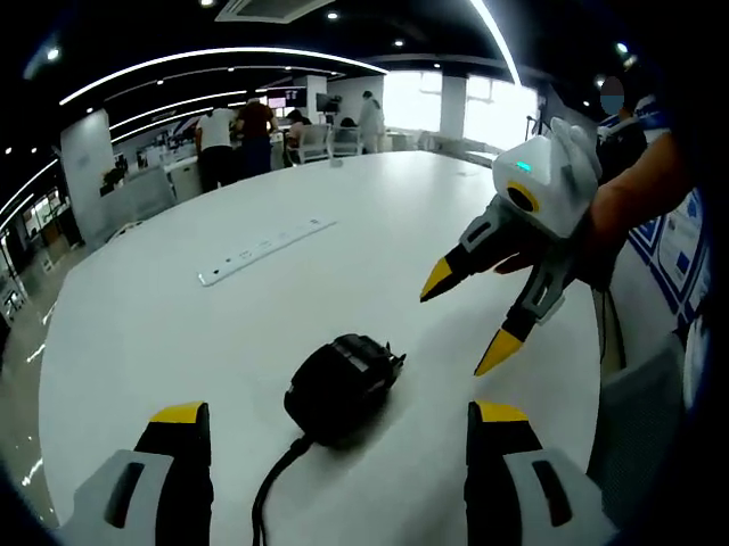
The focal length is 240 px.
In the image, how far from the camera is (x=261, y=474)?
14.8 cm

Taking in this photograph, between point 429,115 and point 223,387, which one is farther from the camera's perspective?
point 429,115

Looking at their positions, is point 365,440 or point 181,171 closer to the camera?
point 365,440

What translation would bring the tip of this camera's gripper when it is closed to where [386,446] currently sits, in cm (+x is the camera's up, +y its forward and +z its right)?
(-7.7, 5.8, 2.8)

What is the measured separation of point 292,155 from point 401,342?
3676 mm

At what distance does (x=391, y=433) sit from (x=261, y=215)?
0.531 m

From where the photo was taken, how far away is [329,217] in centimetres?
51.5

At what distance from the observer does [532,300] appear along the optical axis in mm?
151

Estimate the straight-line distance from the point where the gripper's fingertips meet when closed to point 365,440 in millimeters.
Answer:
97

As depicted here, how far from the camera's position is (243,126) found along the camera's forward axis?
2.187 meters

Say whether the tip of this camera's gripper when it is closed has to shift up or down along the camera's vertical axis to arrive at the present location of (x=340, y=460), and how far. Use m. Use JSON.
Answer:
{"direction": "down", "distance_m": 0.085}

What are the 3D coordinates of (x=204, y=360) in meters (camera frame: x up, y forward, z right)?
(-0.082, 0.233, -0.167)

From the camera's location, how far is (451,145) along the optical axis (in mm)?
4320

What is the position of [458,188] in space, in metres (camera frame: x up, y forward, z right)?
(0.380, 0.792, 0.411)

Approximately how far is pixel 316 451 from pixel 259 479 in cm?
5.8

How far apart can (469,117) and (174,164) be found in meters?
5.446

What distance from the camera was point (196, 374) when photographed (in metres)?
0.217

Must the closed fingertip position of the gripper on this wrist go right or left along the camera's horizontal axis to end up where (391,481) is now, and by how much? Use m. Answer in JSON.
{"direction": "right", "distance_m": 0.030}

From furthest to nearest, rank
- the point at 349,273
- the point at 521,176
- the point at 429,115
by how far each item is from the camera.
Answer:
the point at 429,115
the point at 349,273
the point at 521,176

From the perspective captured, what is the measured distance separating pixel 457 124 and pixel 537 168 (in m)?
5.733

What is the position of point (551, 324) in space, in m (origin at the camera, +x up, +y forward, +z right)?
(-0.056, 0.273, 0.312)

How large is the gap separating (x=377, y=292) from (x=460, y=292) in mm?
125

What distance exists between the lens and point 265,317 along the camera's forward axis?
28.7cm

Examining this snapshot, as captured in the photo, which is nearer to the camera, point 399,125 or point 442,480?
point 442,480

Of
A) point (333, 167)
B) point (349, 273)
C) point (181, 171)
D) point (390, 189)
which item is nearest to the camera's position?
point (349, 273)

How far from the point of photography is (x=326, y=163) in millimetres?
1036

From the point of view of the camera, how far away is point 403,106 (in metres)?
4.645
